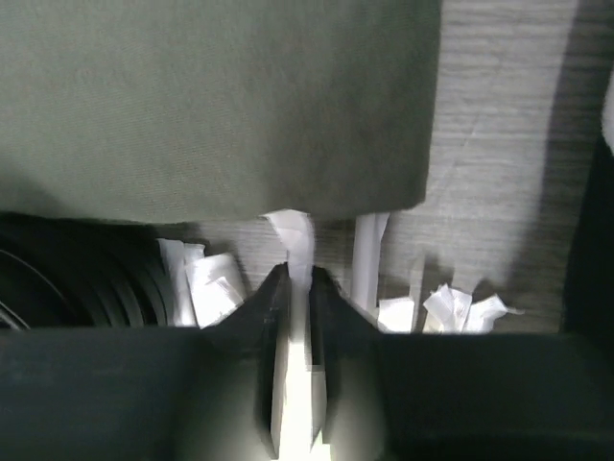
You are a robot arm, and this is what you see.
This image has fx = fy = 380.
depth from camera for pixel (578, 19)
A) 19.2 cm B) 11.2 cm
B)
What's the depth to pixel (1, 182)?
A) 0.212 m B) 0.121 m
B)
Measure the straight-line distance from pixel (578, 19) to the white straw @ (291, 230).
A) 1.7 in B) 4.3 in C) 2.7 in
B)
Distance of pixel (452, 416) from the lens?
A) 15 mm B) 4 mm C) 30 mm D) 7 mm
C)
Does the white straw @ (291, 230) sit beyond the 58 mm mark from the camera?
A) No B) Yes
B)
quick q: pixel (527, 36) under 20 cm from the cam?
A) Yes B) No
A)
